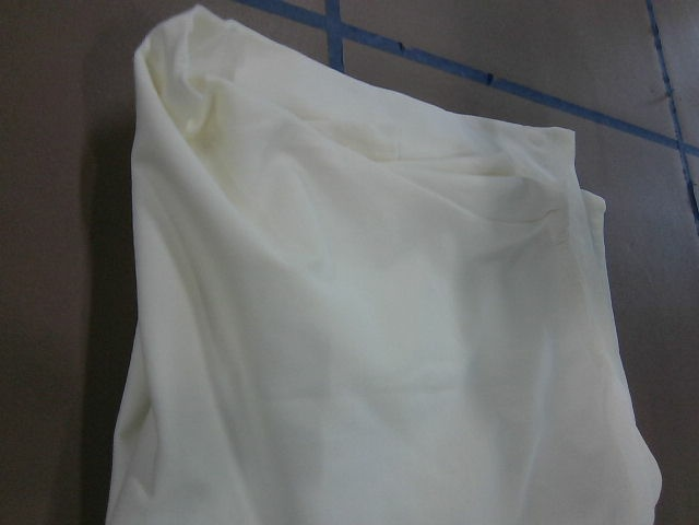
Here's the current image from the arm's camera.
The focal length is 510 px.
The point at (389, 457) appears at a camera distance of 233 mm.
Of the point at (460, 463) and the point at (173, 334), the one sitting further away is the point at (460, 463).
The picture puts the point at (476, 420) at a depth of 270 mm.
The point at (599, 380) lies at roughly 320 mm from the camera.
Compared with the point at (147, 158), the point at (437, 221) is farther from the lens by 76 mm.
